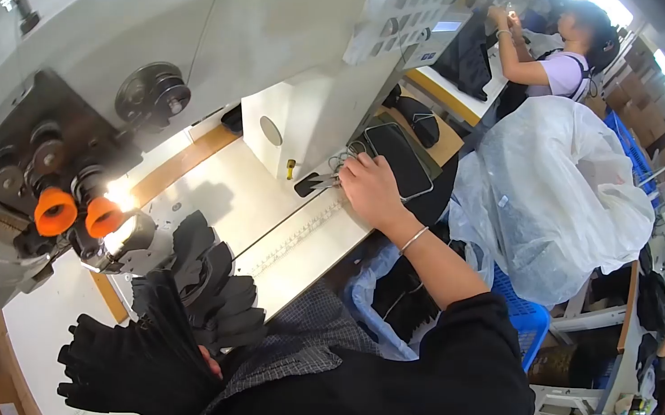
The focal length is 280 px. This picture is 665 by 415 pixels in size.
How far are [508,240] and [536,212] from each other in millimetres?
104

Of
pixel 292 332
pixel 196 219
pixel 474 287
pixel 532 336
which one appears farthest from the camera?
pixel 532 336

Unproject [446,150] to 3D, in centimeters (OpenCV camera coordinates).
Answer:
(25.4, -13.0, 57.1)

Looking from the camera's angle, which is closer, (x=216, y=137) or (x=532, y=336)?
(x=216, y=137)

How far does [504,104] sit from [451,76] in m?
0.518

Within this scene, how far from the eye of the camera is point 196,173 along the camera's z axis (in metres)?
0.448

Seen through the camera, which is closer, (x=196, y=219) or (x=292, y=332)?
(x=196, y=219)

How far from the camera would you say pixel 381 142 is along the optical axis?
52.5cm

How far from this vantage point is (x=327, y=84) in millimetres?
246

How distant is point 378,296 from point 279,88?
0.678 meters

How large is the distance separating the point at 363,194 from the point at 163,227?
0.336m

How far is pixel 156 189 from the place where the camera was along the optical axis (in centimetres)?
42.3

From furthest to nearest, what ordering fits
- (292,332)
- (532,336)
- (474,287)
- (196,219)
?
1. (532,336)
2. (292,332)
3. (196,219)
4. (474,287)

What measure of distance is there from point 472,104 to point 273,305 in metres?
0.721

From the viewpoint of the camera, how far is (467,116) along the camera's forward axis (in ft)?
2.286

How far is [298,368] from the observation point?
0.266 metres

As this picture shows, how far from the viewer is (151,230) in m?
0.282

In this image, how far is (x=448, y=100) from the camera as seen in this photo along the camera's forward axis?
71.2cm

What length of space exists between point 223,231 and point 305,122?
0.234 meters

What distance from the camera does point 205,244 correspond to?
394 mm

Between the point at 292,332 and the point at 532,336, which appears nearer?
the point at 292,332

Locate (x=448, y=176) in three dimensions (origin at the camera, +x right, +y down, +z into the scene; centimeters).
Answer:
(27.3, -7.5, 60.8)

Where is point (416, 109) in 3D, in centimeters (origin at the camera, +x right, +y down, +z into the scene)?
(18.7, -22.1, 56.9)
